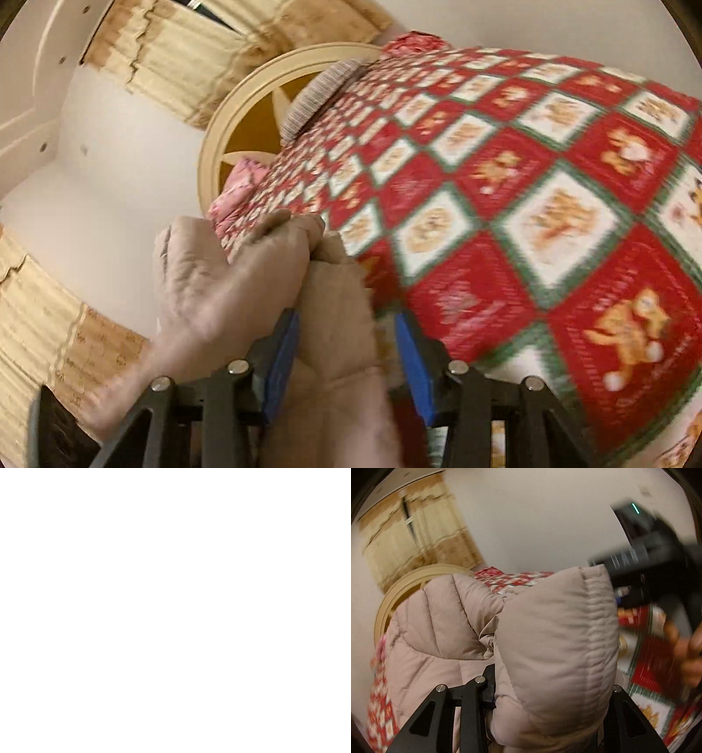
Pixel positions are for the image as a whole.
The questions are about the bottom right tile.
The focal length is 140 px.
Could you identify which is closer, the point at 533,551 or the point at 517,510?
the point at 517,510

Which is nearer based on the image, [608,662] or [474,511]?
[608,662]

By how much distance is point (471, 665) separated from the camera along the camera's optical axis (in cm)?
14.9

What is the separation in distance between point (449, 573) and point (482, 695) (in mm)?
1794

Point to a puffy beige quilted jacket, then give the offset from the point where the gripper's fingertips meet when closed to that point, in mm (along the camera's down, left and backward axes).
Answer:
(555, 643), offset (-24, -12, 74)

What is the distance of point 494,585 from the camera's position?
2.555 ft

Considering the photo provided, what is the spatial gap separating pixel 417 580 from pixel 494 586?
126.9 cm

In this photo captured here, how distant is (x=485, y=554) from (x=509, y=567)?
18.30 inches

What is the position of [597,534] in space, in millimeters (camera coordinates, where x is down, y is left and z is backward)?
(-754, -624, -910)

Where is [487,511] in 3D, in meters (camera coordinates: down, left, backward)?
(-1.648, 0.616, -1.518)

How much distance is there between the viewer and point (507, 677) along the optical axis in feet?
0.221

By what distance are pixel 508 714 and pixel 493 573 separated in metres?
1.643

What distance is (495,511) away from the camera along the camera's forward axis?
1.444 metres

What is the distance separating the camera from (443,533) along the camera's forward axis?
123.6 centimetres

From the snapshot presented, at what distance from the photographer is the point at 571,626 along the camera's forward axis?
0.056m

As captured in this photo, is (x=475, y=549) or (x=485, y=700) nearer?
(x=485, y=700)

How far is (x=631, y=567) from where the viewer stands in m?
0.061

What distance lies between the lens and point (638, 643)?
146 mm
